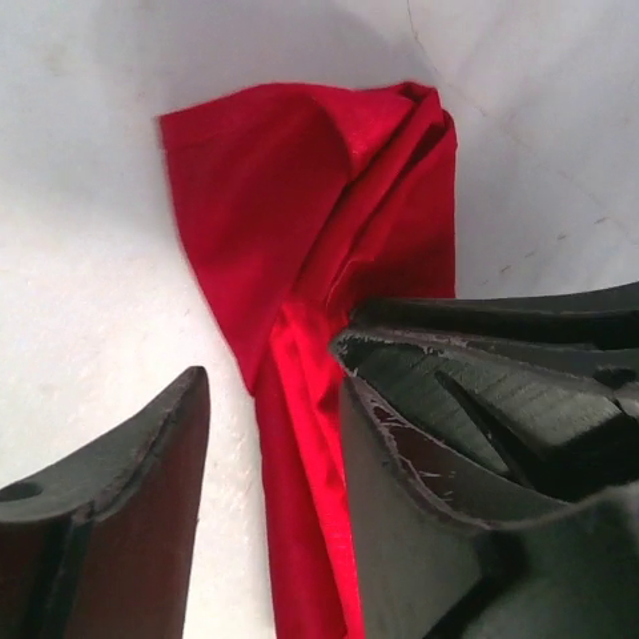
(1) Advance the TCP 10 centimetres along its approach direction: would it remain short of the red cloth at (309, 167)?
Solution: no
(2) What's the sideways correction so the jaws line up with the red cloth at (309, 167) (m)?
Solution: 0.012 metres right
